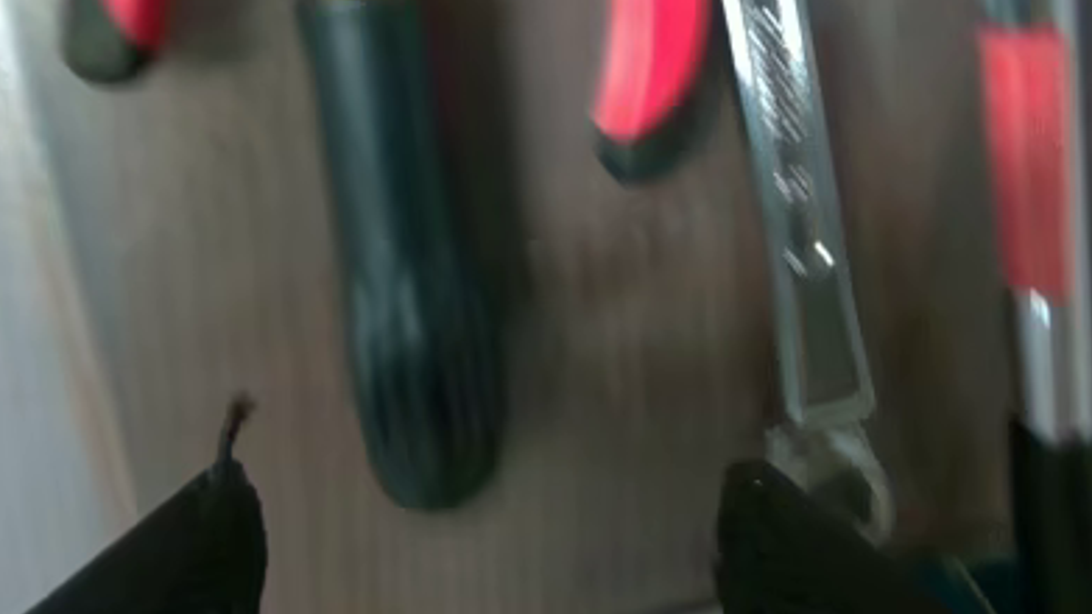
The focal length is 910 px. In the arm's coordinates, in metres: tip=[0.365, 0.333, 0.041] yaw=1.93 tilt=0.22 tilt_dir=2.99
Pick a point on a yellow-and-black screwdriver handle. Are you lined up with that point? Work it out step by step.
Yellow-and-black screwdriver handle: at (417, 305)
Spot straight below the gripper: (461, 396)
Offset right in the image: about -0.006 m
Offset up in the image: about 0.014 m
Image right, in the arm's axes = (cos(yaw), sin(yaw)) = (cos(1.93), sin(1.93)) = (-0.352, 0.936)
Image up, in the arm's axes = (-sin(yaw), cos(yaw)) = (-0.936, -0.352)
Move = offset right * image right + offset up * image up = -0.006 * (-0.352, 0.936) + 0.014 * (-0.936, -0.352) = (-0.011, -0.011) m
Goal = tip + move = (0.365, 0.333) + (-0.011, -0.011) = (0.354, 0.322) m
Length of the move = sqrt((-0.011)^2 + (-0.011)^2) = 0.016 m
Lined up (within 0.02 m)? 0.016 < 0.02, so yes
